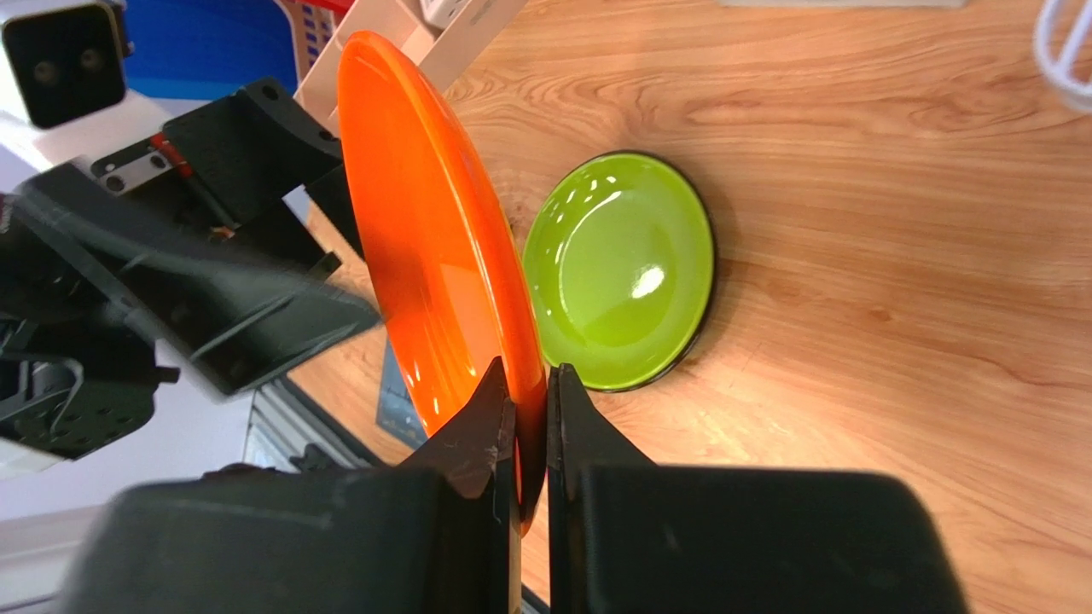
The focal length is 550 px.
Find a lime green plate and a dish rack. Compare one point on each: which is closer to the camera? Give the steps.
Lime green plate: at (619, 250), depth: about 36.9 cm
Dish rack: at (441, 49), depth: about 49.3 cm
Depths: 36.9 < 49.3
Closer: lime green plate
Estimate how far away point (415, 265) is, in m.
0.207
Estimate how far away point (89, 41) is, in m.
0.209
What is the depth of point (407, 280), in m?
0.213
